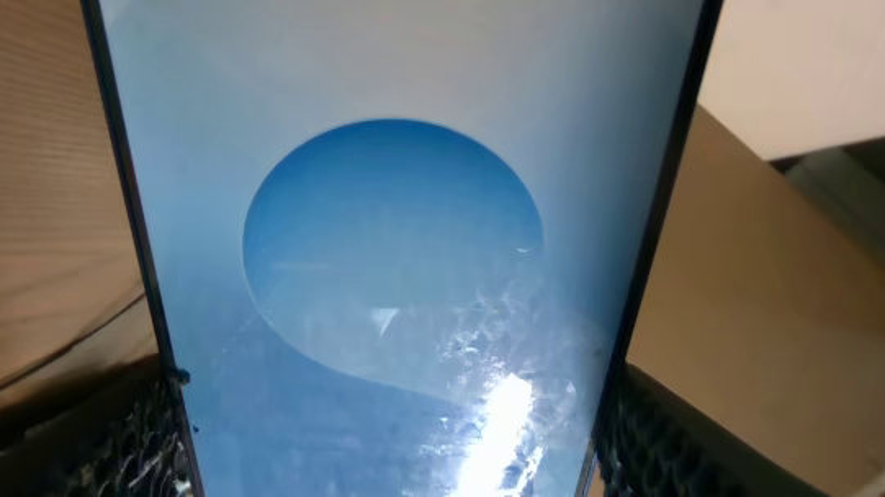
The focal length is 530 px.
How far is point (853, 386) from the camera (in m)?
0.75
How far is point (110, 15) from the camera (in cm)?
6.6
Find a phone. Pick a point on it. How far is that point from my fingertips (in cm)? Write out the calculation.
Where the fingertips would meet: at (391, 391), depth ≈ 9.5 cm
Phone: at (401, 79), depth ≈ 6.9 cm
Forward = object depth - fingertip depth = 6.9 - 9.5 = -2.6 cm
Right of the fingertips ≈ 0.2 cm
Down from the fingertips ≈ -5.0 cm
Straight-line distance = √(forward² + right² + down²) = √((-2.6)² + 0.2² + (-5.0)²) = 5.6 cm
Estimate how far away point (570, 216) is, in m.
0.08
